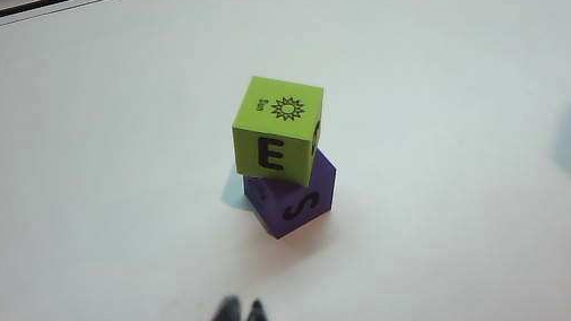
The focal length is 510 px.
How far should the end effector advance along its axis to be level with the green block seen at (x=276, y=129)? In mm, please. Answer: 213 mm.
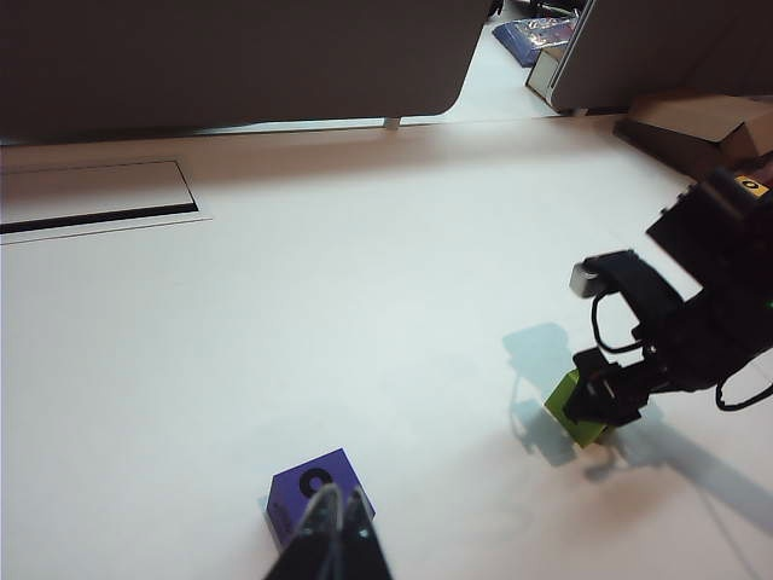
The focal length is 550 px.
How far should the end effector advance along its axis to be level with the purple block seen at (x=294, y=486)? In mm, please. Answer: 185 mm.
